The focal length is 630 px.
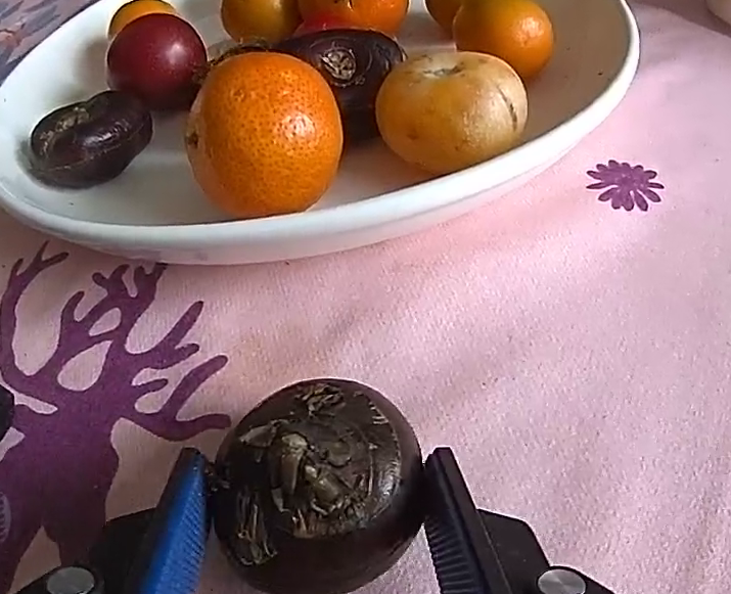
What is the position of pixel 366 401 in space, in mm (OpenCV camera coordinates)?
(0, 20, 118)

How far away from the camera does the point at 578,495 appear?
12.7cm

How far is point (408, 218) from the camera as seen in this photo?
143 mm

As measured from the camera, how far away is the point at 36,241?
0.205 metres

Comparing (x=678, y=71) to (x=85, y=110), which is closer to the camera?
(x=85, y=110)

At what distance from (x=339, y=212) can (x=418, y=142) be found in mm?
43

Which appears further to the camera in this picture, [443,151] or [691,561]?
[443,151]

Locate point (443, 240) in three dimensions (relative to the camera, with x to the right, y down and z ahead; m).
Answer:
(0.022, -0.016, 0.181)

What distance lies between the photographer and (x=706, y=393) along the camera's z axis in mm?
137

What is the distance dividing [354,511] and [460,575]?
24 millimetres

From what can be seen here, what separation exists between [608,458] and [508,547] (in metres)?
0.055

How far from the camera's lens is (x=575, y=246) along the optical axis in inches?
6.79

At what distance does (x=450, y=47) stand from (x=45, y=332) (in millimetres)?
187

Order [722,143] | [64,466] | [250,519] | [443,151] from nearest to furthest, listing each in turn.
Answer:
[250,519] → [64,466] → [443,151] → [722,143]

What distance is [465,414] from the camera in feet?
0.472

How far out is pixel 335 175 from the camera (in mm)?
189

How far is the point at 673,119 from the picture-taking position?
209mm

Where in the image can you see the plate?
[582,81]
